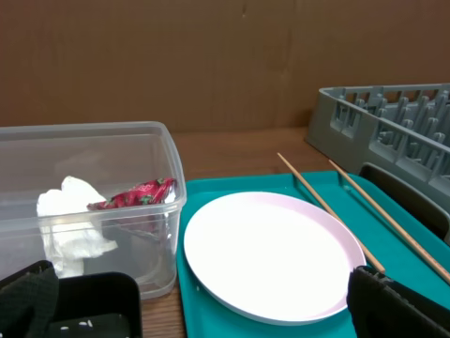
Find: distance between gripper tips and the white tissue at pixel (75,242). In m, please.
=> 0.177 meters
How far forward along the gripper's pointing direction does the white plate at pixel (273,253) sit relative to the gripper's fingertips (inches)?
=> 7.4 inches
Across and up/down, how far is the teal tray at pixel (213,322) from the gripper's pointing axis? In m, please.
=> right 0.008 meters, then down 0.162 meters
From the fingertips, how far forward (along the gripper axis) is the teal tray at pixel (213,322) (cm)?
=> 10.8 centimeters
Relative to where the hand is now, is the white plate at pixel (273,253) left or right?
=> right
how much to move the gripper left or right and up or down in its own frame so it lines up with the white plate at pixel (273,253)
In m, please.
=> right 0.075 meters, then down 0.156 meters
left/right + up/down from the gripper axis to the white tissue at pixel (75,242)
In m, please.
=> left 0.101 meters, then down 0.084 meters
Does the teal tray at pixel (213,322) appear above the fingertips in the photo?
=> no
